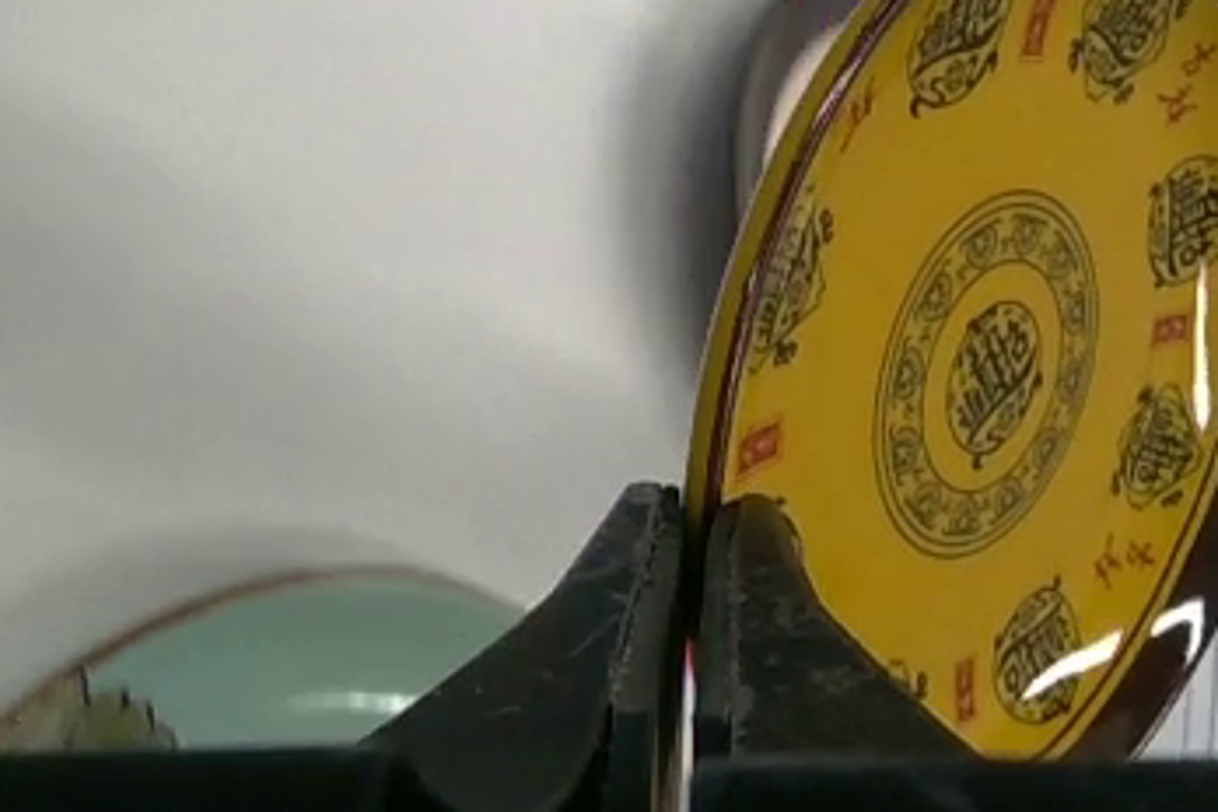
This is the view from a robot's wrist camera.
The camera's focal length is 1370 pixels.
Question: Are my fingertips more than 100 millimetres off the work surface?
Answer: Yes.

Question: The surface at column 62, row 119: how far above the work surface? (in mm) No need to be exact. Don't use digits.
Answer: Zero millimetres.

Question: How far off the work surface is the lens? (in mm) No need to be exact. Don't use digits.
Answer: Two hundred eighty-eight millimetres.

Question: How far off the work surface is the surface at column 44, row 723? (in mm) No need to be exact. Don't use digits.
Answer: Seventeen millimetres.

